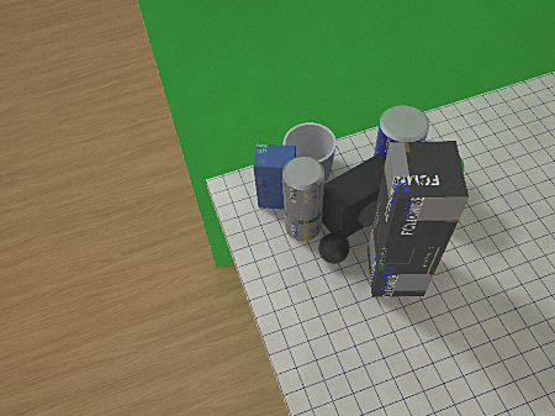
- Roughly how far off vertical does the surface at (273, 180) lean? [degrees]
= 0
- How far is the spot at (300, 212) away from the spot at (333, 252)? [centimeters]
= 7.1
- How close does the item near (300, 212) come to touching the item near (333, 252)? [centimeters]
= 1.6
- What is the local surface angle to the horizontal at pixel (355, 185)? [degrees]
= 0
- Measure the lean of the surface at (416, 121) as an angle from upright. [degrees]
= 90
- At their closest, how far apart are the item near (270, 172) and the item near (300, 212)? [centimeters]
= 0.6
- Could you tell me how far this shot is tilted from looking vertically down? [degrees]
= 34
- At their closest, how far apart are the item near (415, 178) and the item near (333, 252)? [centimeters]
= 2.7
